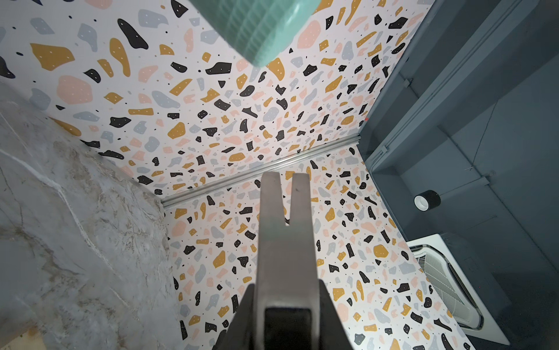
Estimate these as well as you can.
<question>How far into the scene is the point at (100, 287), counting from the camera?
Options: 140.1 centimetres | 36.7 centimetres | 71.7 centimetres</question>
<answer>36.7 centimetres</answer>
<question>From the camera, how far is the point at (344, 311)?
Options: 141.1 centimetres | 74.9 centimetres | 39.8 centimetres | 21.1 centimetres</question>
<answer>74.9 centimetres</answer>
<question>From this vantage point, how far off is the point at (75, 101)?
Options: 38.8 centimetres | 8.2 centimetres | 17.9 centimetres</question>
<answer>38.8 centimetres</answer>
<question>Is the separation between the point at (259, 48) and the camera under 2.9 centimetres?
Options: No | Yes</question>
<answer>No</answer>
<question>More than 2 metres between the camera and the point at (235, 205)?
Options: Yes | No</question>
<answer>No</answer>
